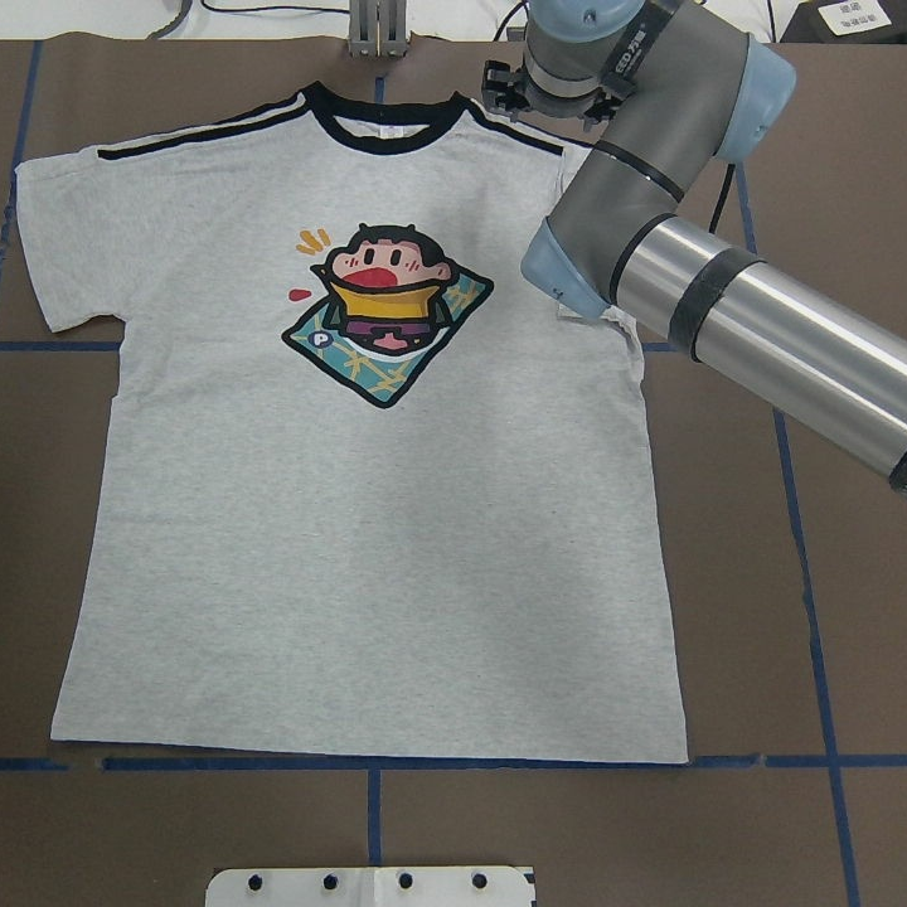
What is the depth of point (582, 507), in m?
0.840
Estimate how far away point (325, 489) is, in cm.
84.4
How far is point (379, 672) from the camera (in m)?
0.782
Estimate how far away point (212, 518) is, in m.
0.831
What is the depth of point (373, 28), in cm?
99.2
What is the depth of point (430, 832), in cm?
73.8
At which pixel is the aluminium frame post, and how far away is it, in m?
(377, 28), 0.992 m
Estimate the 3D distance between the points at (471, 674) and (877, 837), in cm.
36.3
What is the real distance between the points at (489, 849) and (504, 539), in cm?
26.7
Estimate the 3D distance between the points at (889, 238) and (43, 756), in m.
0.987
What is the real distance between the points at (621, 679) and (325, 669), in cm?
26.4
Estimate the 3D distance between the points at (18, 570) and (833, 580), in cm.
75.6
